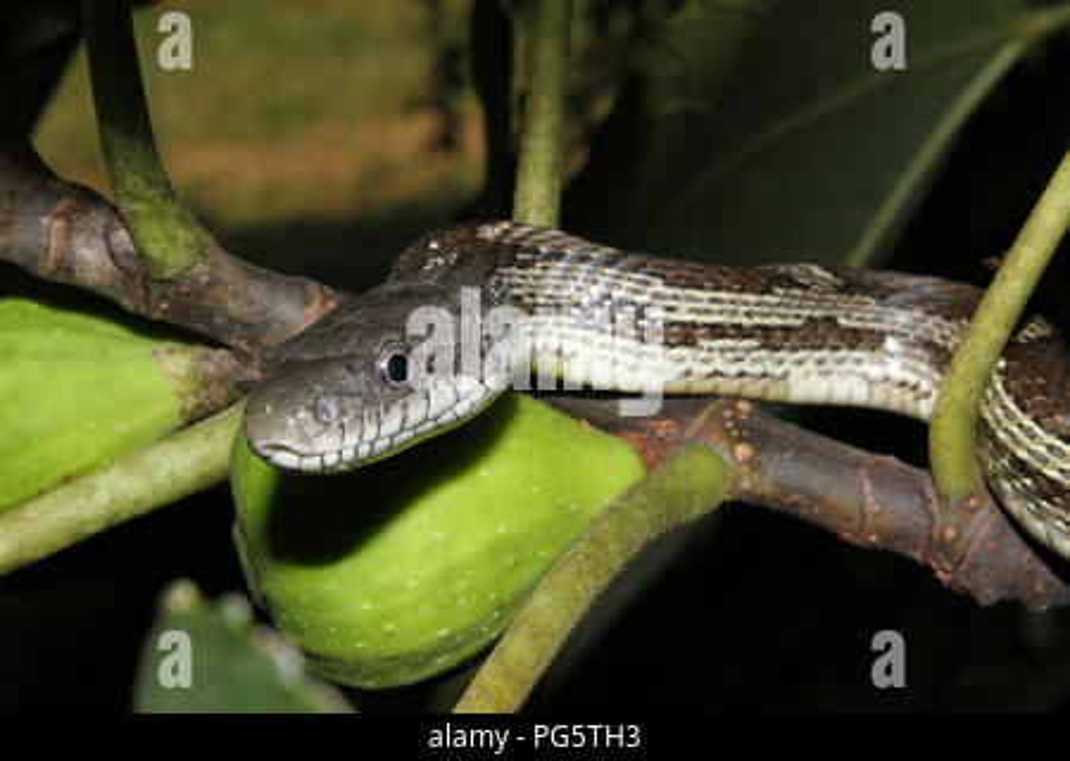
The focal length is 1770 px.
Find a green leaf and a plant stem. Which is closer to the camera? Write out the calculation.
Green leaf: at (224, 662), depth ≈ 16.5 cm
Plant stem: at (595, 571), depth ≈ 19.4 cm
Comparison: 16.5 < 19.4
Closer: green leaf
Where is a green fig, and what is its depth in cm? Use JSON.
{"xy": [422, 541], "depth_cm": 21.3}
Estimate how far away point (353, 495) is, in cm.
21.7
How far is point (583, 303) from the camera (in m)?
0.297
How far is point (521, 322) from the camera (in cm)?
29.3
